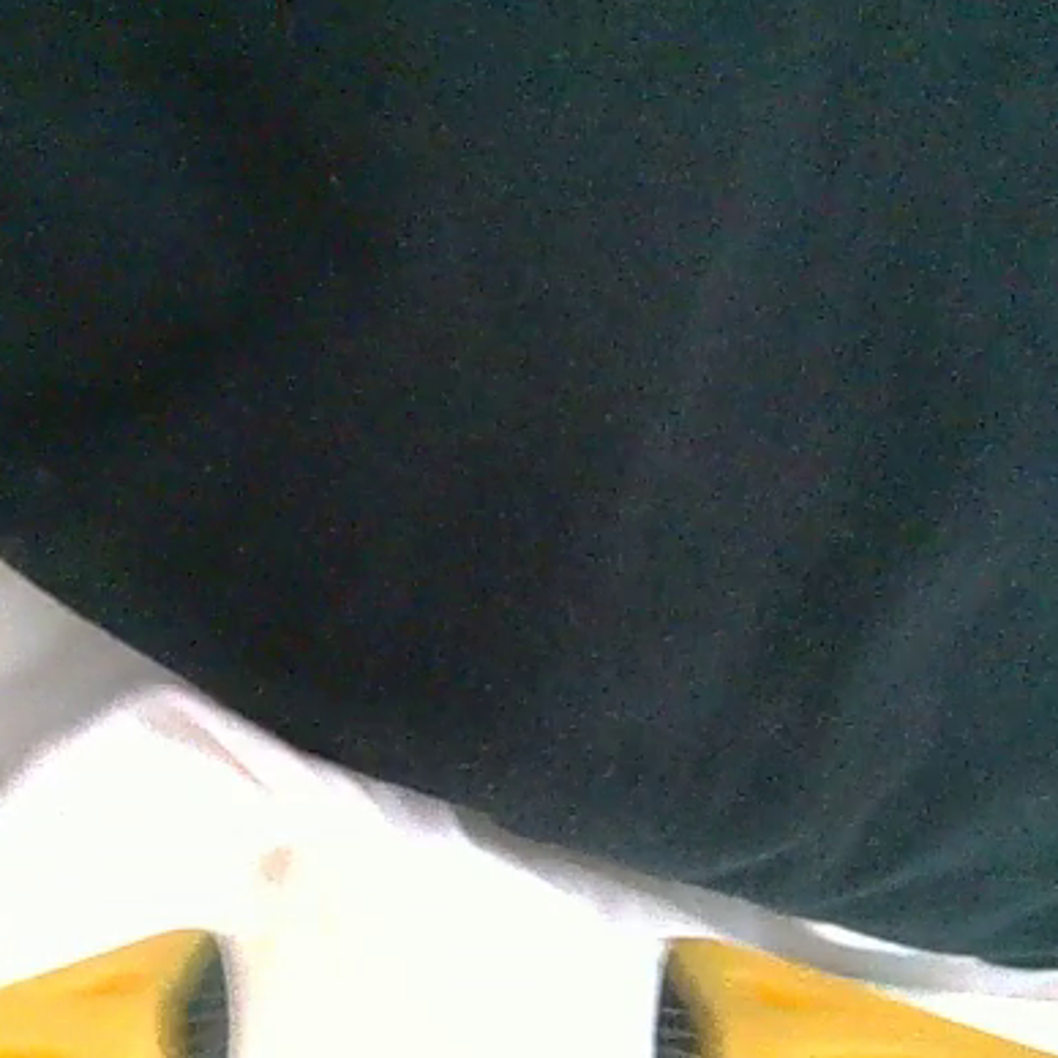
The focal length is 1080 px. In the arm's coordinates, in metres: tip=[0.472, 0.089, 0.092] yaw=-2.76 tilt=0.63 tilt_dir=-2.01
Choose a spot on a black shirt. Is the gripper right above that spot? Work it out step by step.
Black shirt: at (533, 396)
Spot straight below the gripper: (205, 808)
Offset right in the picture ~ 0.018 m
Offset up in the picture ~ 0.054 m
Picture right, in the arm's axes = (cos(yaw), sin(yaw)) = (cos(-2.76), sin(-2.76)) = (-0.928, -0.372)
Picture up, in the arm's axes = (-sin(yaw), cos(yaw)) = (0.372, -0.928)
Move = offset right * picture right + offset up * picture up = 0.018 * (-0.928, -0.372) + 0.054 * (0.372, -0.928) = (0.003, -0.057) m
New position = tip + move = (0.472, 0.089) + (0.003, -0.057) = (0.475, 0.032) m
Distance to move = sqrt(0.003**2 + (-0.057)**2) = 0.057 m
Lined up (within 0.02 m)? 0.057 >= 0.02, so no
